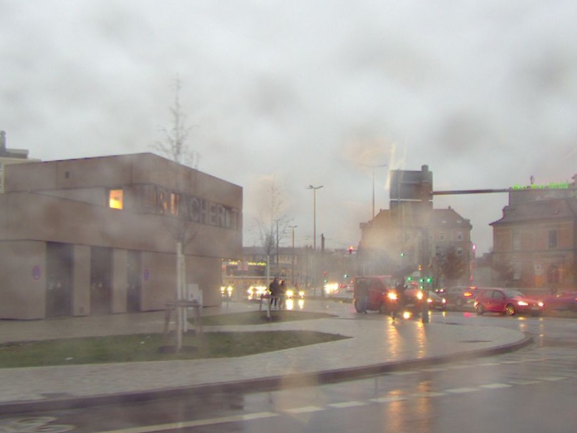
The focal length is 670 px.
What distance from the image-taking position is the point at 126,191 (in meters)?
32.4

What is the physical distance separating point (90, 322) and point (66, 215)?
5.93 meters

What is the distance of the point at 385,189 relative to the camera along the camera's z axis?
28562mm

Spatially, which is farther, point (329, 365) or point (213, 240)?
point (213, 240)

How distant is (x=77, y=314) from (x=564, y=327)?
50.8m

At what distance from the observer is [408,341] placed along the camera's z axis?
1527cm

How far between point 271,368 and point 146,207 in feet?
76.1

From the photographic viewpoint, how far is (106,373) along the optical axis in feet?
31.4

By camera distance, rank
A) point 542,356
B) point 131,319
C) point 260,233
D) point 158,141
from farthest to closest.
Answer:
point 542,356 → point 260,233 → point 131,319 → point 158,141

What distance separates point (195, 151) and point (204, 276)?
963 inches

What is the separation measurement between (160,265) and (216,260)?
742 centimetres

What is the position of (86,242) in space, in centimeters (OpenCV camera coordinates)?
(-845, 103, 2706)

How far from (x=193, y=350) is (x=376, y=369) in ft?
12.4

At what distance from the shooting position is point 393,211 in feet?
93.6

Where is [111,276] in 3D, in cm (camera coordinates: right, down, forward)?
(-789, 253, 2881)

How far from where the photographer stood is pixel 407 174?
28720mm

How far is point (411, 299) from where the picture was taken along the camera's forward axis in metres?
34.5

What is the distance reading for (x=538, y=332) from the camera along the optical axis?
63.0m

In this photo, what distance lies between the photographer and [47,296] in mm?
23630

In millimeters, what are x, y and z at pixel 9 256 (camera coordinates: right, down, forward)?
(-10285, 1386, 23398)

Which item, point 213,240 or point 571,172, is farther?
point 213,240

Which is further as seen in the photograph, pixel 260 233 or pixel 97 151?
pixel 97 151

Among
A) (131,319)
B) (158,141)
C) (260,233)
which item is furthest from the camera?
(260,233)
